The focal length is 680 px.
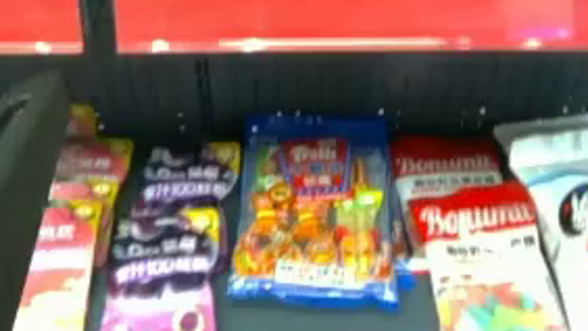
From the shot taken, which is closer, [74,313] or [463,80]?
[74,313]

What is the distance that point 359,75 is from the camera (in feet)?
2.510

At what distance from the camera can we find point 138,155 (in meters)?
0.780

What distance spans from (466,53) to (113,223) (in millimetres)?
420

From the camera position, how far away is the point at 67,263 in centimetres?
66.2

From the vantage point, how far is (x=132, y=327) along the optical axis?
634mm

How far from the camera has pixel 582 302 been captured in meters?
0.660

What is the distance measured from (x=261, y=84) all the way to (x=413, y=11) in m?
0.449

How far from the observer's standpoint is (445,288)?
662mm

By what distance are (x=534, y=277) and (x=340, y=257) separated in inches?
7.33

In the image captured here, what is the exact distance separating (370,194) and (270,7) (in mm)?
415

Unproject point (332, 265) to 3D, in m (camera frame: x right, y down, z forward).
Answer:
(0.036, 0.095, 0.661)

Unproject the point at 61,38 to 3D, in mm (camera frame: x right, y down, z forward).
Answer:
(-115, -63, 333)

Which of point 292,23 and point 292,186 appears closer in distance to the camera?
point 292,23

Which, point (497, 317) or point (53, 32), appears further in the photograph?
point (497, 317)

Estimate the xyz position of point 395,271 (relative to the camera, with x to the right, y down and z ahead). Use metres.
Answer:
(0.096, 0.102, 0.665)

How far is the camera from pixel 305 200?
0.706 m

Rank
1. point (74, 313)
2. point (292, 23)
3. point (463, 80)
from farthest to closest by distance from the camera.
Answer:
point (463, 80) > point (74, 313) > point (292, 23)

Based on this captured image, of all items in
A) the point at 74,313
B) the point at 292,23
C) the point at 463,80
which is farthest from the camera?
the point at 463,80

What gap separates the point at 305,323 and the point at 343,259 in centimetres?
7.0

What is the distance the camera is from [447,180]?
2.416 ft

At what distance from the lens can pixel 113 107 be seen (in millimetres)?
794

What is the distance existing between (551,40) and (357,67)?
428 mm
